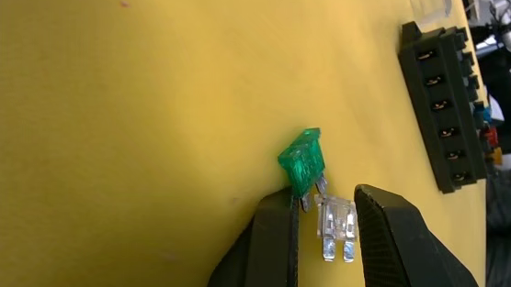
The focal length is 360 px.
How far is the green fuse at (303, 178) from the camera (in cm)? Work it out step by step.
Actual span: about 2.1 cm
Endpoints: (298, 136), (307, 210)
Span in pixels = sqrt((307 - 298)^2 + (210 - 136)^2) = 75 px
Depth = focal length * actual span / span in pixels = 360 * 2.1 / 75 = 10.1 cm
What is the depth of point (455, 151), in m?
0.211
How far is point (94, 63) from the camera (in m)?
0.062
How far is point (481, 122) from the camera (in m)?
0.201
